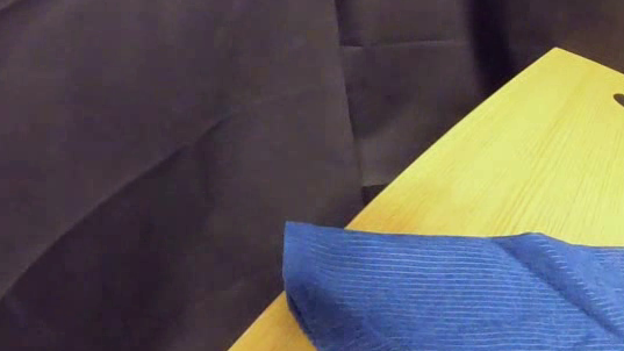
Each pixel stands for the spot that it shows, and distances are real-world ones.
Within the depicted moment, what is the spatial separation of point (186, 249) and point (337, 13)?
52.0 centimetres

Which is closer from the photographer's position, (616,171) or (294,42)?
(616,171)

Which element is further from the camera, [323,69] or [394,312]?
[323,69]

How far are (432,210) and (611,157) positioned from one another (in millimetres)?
207

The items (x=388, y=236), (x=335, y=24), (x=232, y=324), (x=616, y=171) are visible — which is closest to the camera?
(x=388, y=236)

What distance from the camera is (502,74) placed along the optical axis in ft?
2.234

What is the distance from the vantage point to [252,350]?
0.560ft

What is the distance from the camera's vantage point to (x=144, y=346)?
59.0 centimetres

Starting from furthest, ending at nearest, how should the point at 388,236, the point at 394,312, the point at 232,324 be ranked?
1. the point at 232,324
2. the point at 388,236
3. the point at 394,312

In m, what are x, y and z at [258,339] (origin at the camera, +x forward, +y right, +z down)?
(0.175, -0.032, 0.093)

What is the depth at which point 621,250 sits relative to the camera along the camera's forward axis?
0.590ft

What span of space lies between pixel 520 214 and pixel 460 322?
0.352ft

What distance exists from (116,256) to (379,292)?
483 mm

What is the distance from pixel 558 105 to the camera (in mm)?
355

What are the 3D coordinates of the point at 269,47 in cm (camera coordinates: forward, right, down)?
(56.6, -8.0, -23.4)

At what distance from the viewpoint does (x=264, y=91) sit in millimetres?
602

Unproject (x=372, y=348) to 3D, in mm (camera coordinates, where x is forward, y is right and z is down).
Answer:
(155, 26, 91)

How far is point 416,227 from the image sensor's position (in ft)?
0.736

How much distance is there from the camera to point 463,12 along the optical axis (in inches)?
24.22

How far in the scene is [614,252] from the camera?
179 millimetres

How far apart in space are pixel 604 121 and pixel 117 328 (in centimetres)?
79.4

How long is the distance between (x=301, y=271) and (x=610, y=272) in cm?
19.1

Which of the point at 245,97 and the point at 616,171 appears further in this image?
the point at 245,97
